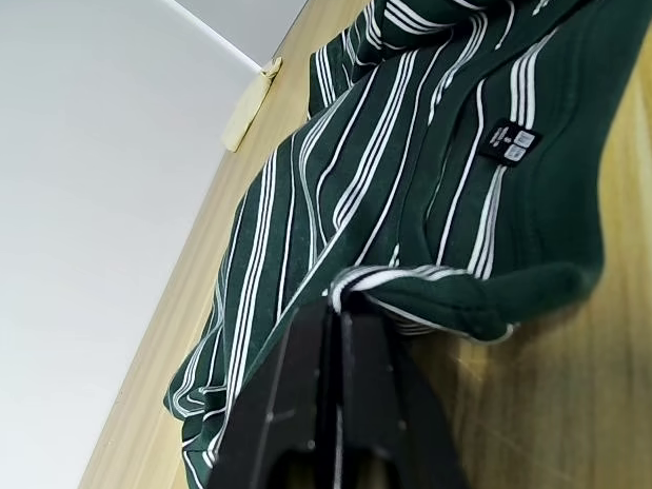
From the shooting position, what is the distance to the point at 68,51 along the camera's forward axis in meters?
0.68

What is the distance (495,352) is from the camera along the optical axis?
3.89 inches

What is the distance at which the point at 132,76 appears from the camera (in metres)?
0.74

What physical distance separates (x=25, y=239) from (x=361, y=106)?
66.2 cm

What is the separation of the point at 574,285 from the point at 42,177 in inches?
31.17

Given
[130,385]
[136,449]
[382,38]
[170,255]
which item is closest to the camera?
[382,38]

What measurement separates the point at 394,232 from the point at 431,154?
3.8 centimetres

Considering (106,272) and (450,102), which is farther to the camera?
(106,272)

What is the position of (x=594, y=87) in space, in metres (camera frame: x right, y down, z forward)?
(0.083, -0.048, 0.100)

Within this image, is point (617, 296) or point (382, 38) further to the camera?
point (382, 38)

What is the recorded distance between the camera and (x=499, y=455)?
0.09m

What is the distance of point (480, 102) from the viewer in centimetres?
13.3

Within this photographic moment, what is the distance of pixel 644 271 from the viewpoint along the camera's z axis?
0.261 ft

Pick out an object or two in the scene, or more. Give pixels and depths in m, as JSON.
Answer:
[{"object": "small black label", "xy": [509, 139], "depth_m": 0.111}]

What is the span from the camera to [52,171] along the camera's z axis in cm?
61.2

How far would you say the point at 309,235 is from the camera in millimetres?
175

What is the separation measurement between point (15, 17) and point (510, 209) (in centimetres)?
94.5

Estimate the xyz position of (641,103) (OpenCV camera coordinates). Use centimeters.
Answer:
(9.4, -4.2, 9.4)
